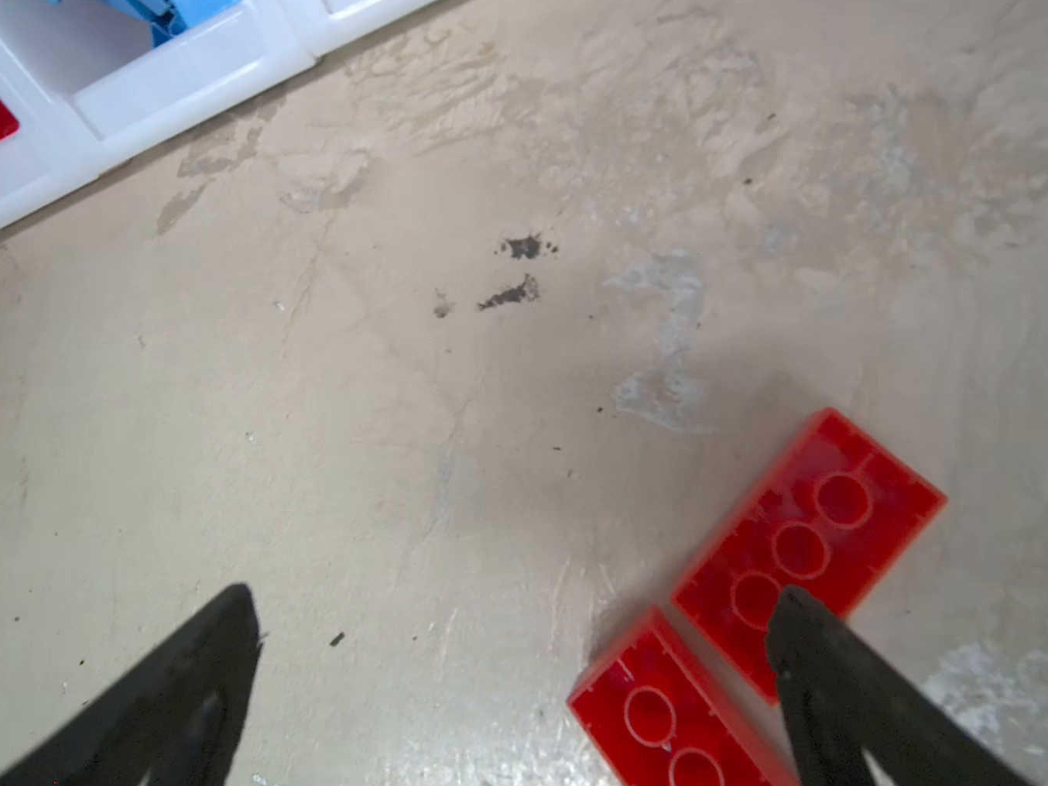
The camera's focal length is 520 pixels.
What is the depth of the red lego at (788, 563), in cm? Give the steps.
Real size ≈ 6.2 cm
Edge pixels: (717, 646), (886, 450)
Size in the image = √((886 − 717)² + (646 − 450)²) = 259 px
Depth = focal length × real size / size in the image = 520 × 6.2 / 259 = 12.4 cm
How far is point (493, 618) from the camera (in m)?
0.173
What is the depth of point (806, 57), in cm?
17.8
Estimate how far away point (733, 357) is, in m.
0.167
